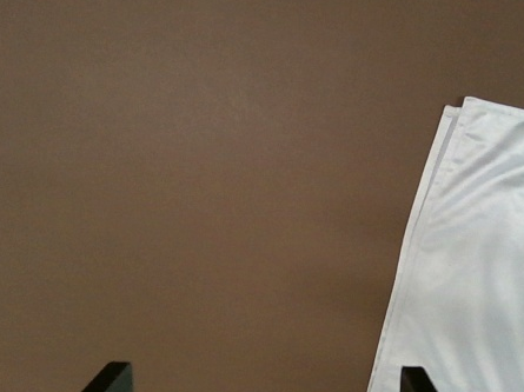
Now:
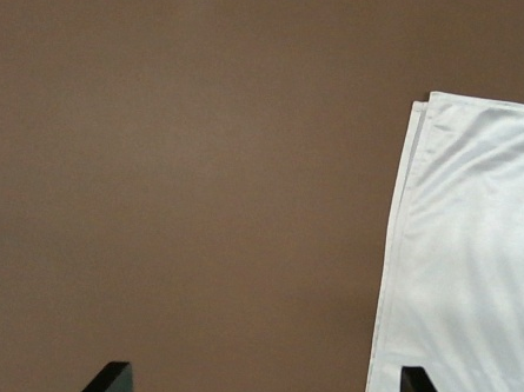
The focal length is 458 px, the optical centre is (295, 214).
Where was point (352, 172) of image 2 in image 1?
[372, 176]
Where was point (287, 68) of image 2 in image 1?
[312, 58]
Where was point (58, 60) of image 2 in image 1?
[66, 29]
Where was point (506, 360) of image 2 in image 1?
[514, 385]
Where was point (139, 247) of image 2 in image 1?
[141, 236]
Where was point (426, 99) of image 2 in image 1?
[460, 104]
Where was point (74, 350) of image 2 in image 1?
[68, 335]
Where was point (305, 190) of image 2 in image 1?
[320, 190]
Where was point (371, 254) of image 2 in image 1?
[384, 264]
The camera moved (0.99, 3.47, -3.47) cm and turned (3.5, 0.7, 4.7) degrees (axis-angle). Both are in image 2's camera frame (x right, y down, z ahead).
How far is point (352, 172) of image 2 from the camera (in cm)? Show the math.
Same point in image 1: (372, 176)
Lens distortion: small
With the camera's turn undone = (372, 176) rotated by (-3.5, -0.7, -4.7) degrees = (364, 198)
Parallax in y = 198 − 172 = 26 px
Pixels from centre = 198 − 214 = -16 px
Depth = (focal length × move down − pixels from centre × move ahead) / parallax = (458 × 3.47 − (-16) × (-3.47)) / 26 = (1589.26 − 55.52) / 26 = 1533.74 / 26 = 59.0 cm
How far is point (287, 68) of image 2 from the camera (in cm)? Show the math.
Same point in image 1: (312, 58)
Lens distortion: small
With the camera's turn undone = (312, 58) rotated by (-3.5, -0.7, -4.7) degrees = (295, 88)
Parallax in y = 88 − 68 = 20 px
Pixels from centre = 88 − 214 = -126 px
Depth = (focal length × move down − pixels from centre × move ahead) / parallax = (458 × 3.47 − (-126) × (-3.47)) / 20 = (1589.26 − 437.22) / 20 = 1152.04 / 20 = 57.6 cm
